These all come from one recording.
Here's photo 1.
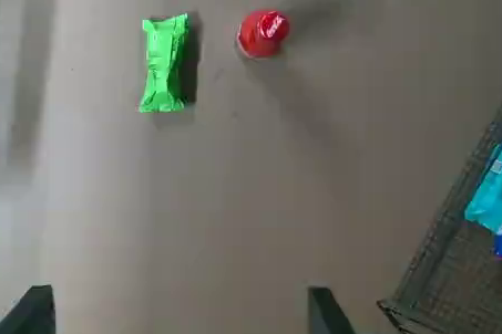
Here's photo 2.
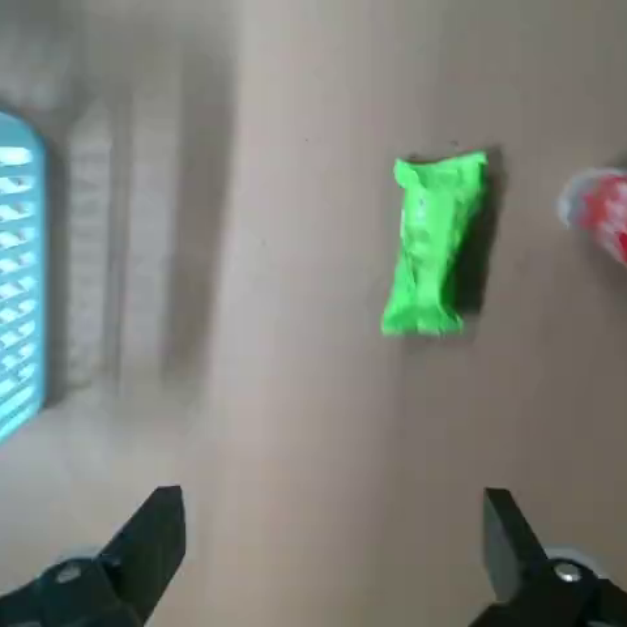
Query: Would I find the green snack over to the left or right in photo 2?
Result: Right.
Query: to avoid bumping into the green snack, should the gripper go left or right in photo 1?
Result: Right.
